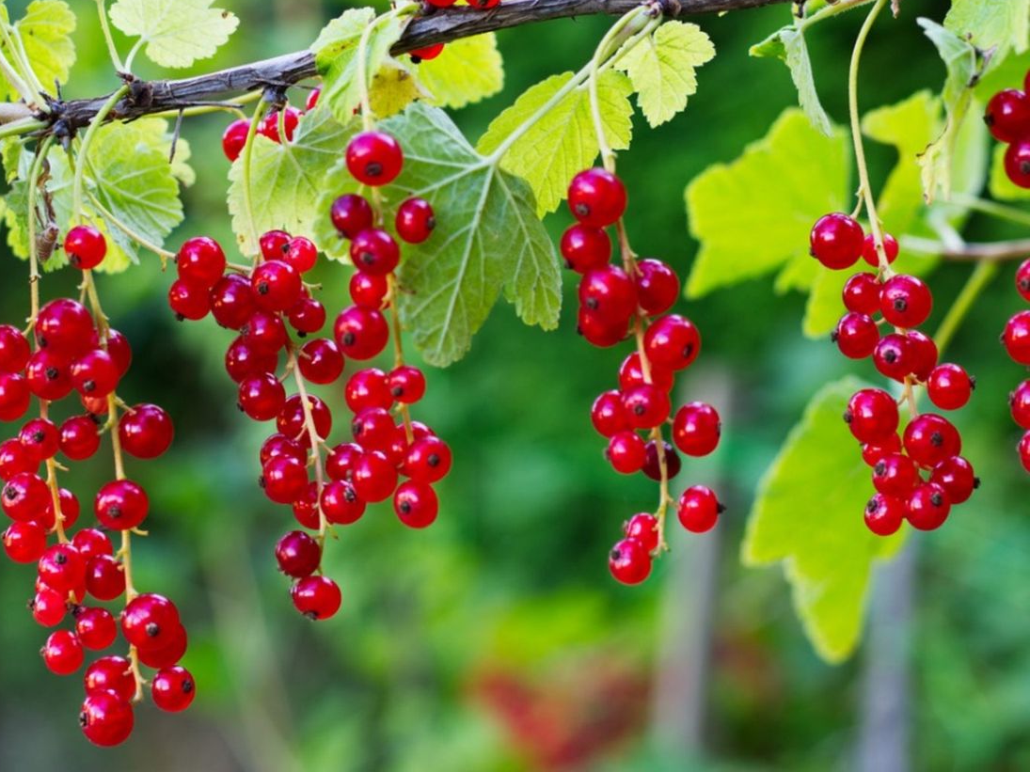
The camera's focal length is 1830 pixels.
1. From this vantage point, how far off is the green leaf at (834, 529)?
around 38.6 cm
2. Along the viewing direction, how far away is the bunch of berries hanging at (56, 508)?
around 28.6 cm
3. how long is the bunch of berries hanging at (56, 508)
around 7.9 cm
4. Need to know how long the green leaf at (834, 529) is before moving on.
around 5.6 cm
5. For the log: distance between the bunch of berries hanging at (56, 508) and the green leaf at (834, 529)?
around 17.6 cm
